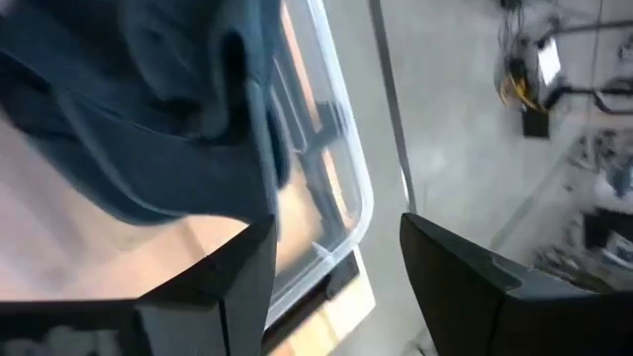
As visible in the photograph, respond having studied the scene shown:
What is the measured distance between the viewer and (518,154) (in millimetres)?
2867

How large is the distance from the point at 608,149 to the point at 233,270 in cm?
504.6

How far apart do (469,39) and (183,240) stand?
2.29 m

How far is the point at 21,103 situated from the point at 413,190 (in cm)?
200.0

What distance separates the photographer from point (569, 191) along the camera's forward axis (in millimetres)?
4020

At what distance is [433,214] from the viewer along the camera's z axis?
2.23 metres

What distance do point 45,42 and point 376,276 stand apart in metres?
1.99

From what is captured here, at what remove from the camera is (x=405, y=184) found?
1964mm

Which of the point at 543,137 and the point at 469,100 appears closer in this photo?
the point at 469,100

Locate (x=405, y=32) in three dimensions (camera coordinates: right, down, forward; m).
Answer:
(0.474, -0.780, 1.704)

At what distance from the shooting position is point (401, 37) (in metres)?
1.69

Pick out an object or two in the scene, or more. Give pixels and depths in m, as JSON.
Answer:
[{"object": "dark blue hat", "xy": [147, 109], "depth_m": 0.223}]

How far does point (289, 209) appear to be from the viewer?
0.38m

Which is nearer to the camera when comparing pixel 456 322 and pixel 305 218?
pixel 456 322

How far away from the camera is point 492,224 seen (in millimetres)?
2818

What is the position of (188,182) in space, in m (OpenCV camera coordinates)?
(-0.094, 0.003, 0.237)

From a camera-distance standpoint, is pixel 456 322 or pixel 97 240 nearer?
pixel 456 322

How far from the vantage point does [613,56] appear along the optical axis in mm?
3375
